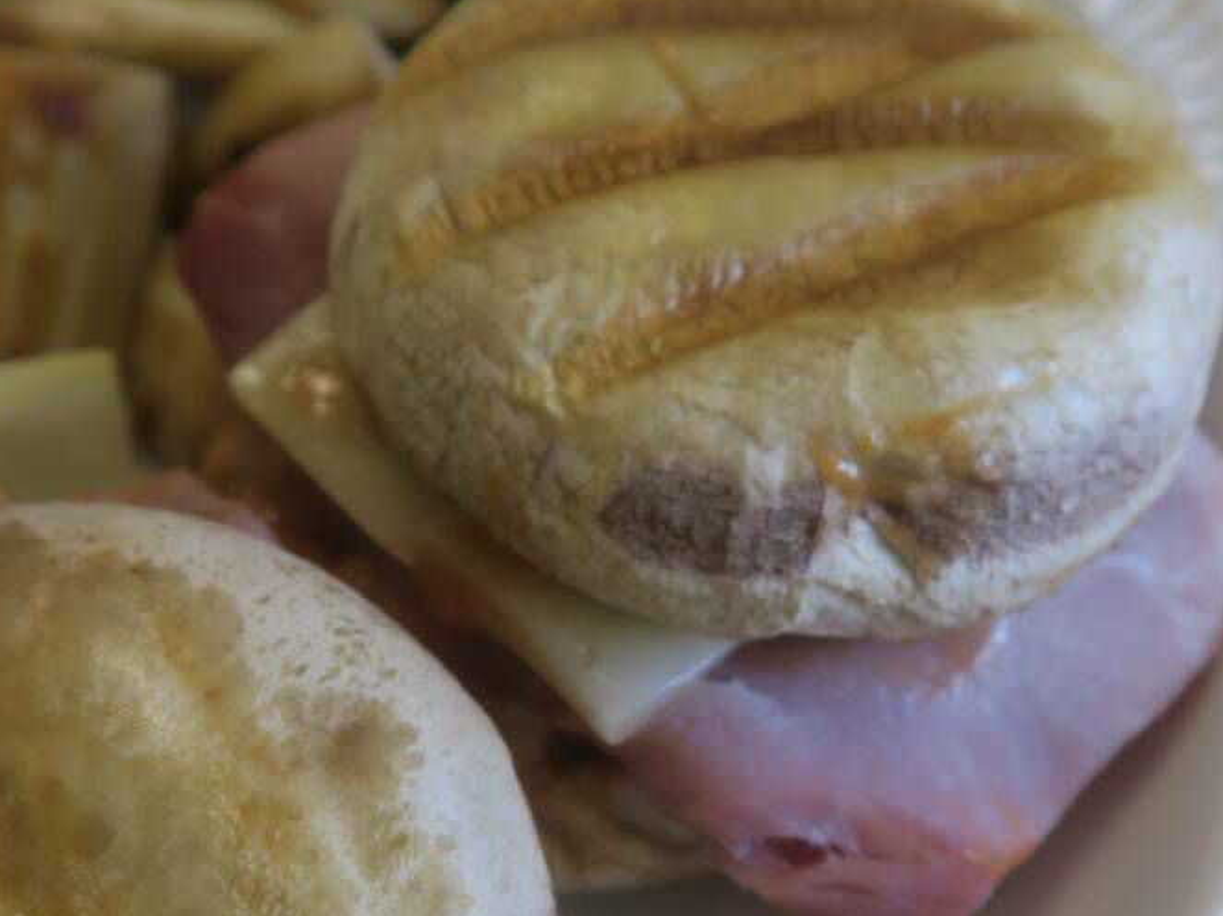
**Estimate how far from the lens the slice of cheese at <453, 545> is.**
18.0 centimeters

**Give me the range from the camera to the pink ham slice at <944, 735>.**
18.6 centimeters

